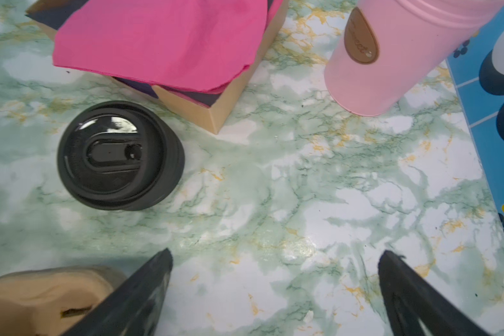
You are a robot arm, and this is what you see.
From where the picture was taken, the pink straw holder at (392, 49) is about 0.195 m away.
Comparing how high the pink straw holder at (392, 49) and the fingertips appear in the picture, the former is higher.
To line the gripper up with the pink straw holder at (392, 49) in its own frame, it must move 0.068 m up.
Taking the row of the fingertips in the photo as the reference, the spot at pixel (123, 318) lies below it.
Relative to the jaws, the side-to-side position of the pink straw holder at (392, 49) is 0.109 m right.
